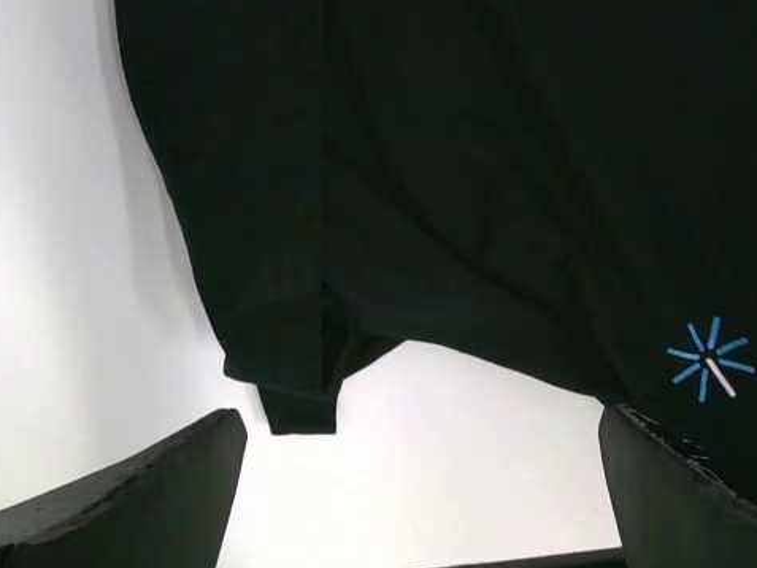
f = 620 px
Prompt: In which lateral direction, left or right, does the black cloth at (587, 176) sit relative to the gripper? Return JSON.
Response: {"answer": "right"}

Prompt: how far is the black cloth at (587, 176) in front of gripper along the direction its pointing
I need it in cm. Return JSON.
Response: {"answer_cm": 21.2}

